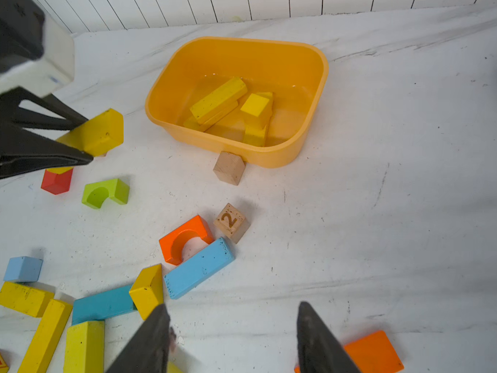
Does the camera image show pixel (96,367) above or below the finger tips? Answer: below
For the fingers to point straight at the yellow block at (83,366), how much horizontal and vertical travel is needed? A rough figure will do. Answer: left 0.16m, down 0.21m
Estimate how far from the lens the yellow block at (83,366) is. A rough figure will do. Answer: 0.27m
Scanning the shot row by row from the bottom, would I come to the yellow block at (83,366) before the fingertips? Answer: yes
